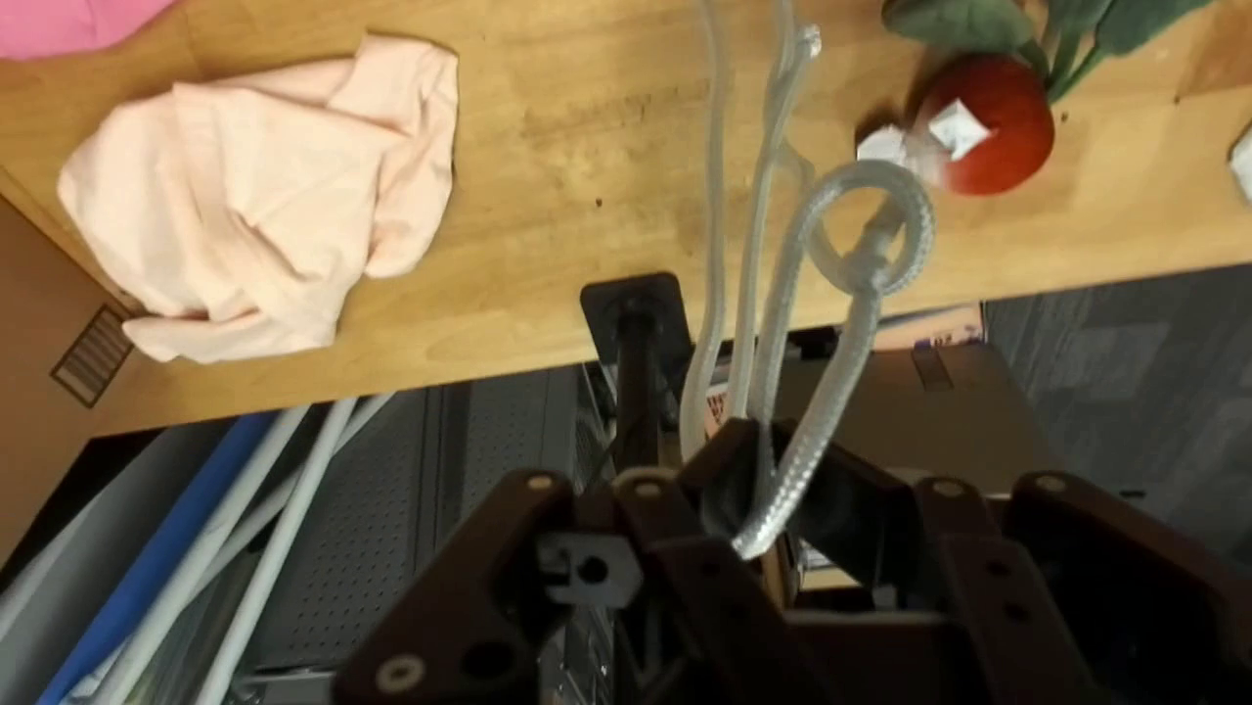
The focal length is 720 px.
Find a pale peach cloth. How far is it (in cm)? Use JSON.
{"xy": [253, 201], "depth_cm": 43.9}
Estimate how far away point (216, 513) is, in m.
0.963
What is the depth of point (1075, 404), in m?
2.178
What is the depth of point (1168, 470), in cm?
244.8
